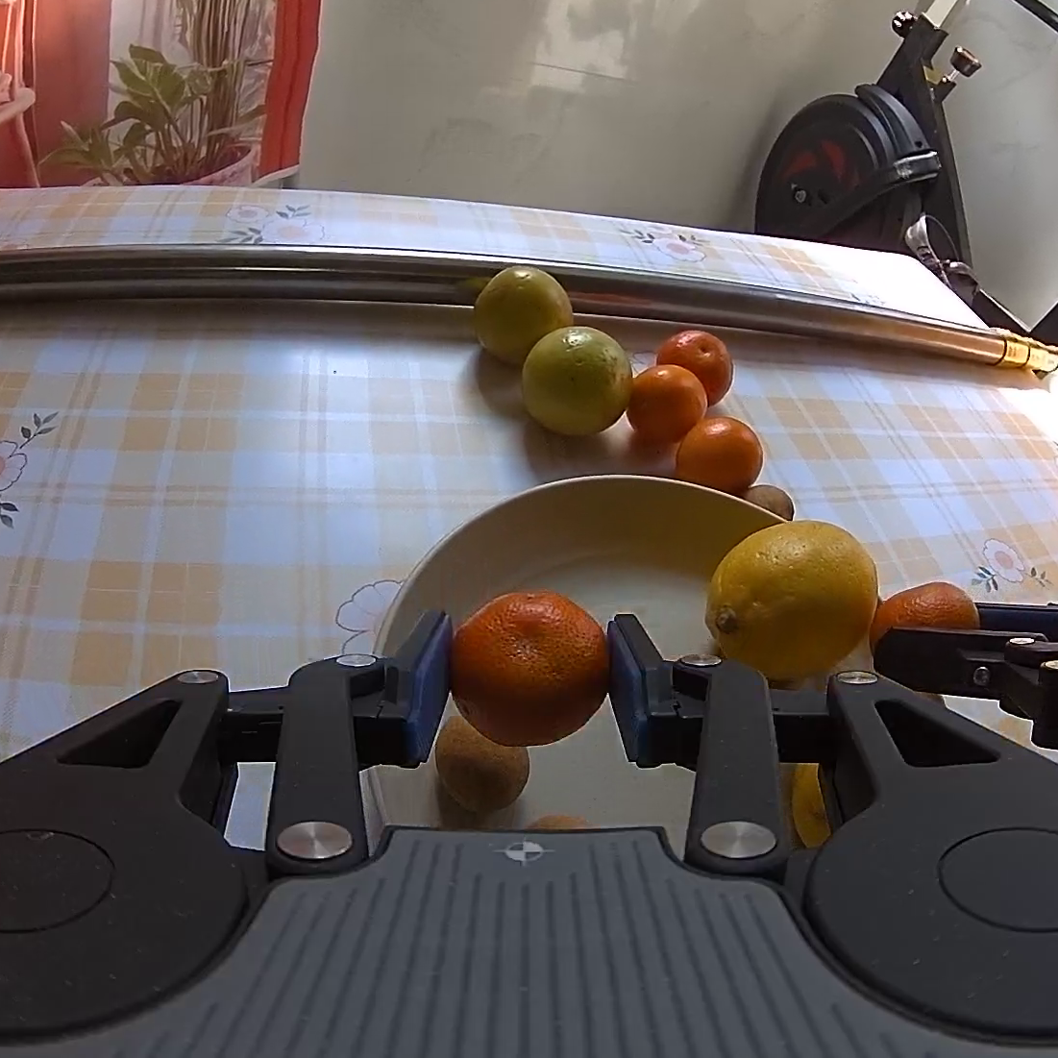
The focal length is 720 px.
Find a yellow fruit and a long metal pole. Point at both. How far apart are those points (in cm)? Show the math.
Yellow fruit: at (520, 305), depth ≈ 32.6 cm
Long metal pole: at (56, 275), depth ≈ 29.6 cm
Gap in the image plane ≈ 23.4 cm
Depth gap = 32.6 - 29.6 = 3.0 cm
Distance = √(gap in the image plane² + depth gap²) = √(23.4² + 3.0²) = 23.6 cm
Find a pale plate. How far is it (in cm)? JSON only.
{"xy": [616, 544], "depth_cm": 26.5}
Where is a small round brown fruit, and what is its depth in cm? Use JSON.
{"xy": [482, 774], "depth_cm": 17.8}
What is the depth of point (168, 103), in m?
0.832
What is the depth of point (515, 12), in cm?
120.5
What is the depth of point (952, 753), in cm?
7.1
